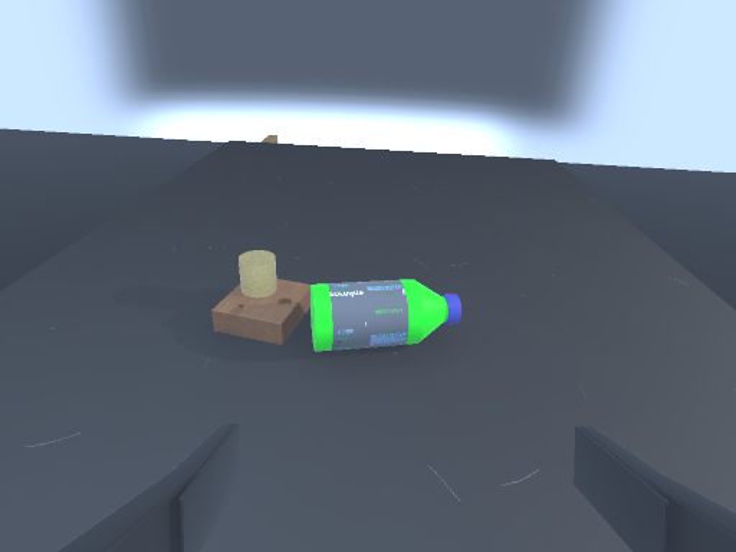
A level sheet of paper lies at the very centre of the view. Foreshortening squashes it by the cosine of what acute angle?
62°
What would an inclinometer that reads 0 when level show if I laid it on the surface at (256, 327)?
89°
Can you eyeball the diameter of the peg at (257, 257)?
0.037 m
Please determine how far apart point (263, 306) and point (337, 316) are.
0.094 m
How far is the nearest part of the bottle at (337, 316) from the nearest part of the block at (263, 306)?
0.014 m
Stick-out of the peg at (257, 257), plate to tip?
0.037 m
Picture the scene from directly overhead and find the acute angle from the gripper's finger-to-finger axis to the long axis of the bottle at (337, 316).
11°
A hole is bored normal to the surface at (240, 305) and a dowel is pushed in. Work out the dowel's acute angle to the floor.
90°
